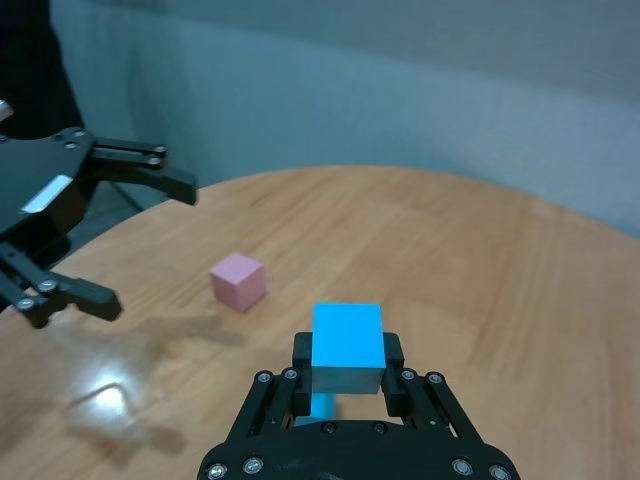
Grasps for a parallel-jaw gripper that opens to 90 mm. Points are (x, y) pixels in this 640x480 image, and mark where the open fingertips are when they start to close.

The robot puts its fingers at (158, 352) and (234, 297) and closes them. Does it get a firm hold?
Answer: No

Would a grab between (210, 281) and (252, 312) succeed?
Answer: Yes

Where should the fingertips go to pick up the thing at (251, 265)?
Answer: [[202, 275], [264, 317]]

